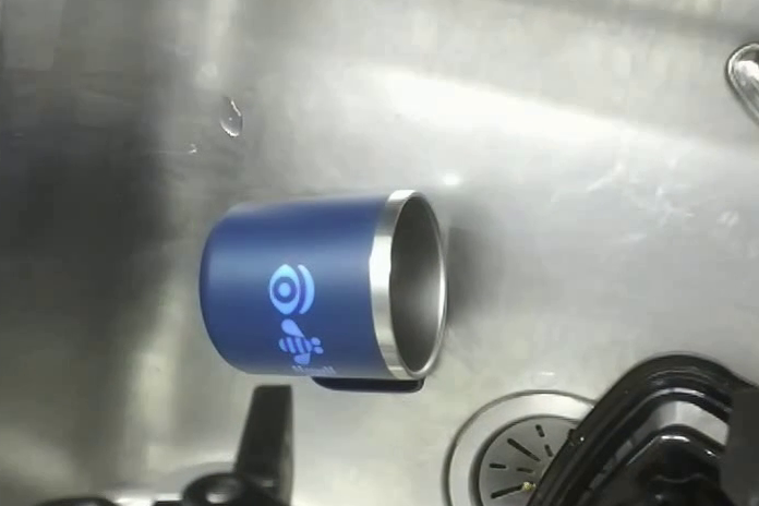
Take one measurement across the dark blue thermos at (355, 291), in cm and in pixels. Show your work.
True size: about 12.8 cm
Edge pixels: (199, 291), (446, 291)
Size in pixels = 446 - 199 = 247 px
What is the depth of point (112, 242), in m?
0.477
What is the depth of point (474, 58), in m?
0.406
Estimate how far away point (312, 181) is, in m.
0.462
